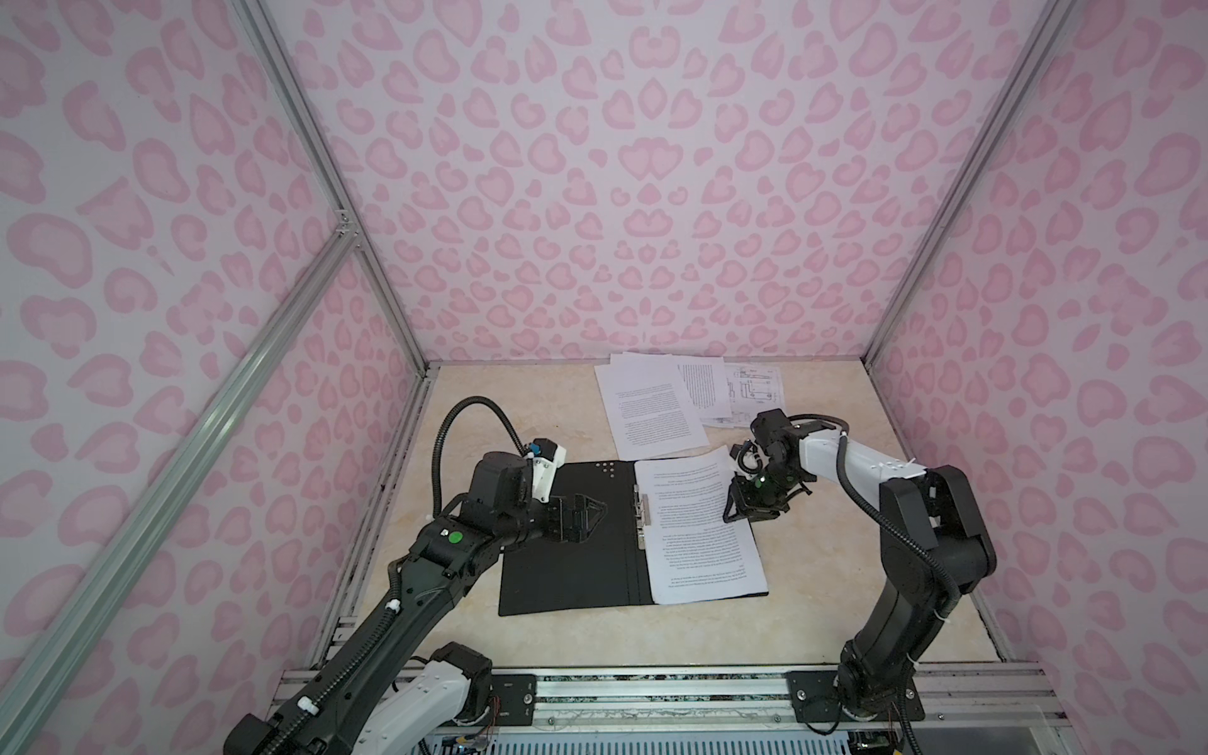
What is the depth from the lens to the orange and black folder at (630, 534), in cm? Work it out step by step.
Edge pixels: (625, 459), (634, 610)
True span ≈ 31.2 cm
Span in pixels = √((634 - 625)² + (610 - 459)²) = 151 px
Focal length ≈ 470 px
Depth = focal length · true span / span in pixels = 470 · 31.2 / 151 = 97.1 cm
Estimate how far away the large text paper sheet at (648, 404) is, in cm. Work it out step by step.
Edge pixels: (604, 413), (691, 394)
True span ≈ 22.0 cm
Span in pixels = √((691 - 604)² + (413 - 394)²) = 89 px
Depth = focal length · true span / span in pixels = 470 · 22.0 / 89 = 116.2 cm
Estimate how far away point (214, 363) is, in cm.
66.5
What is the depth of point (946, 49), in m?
0.76
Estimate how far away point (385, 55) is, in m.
0.77
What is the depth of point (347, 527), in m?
0.96
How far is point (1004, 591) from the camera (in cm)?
85.2
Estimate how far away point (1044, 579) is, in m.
0.77
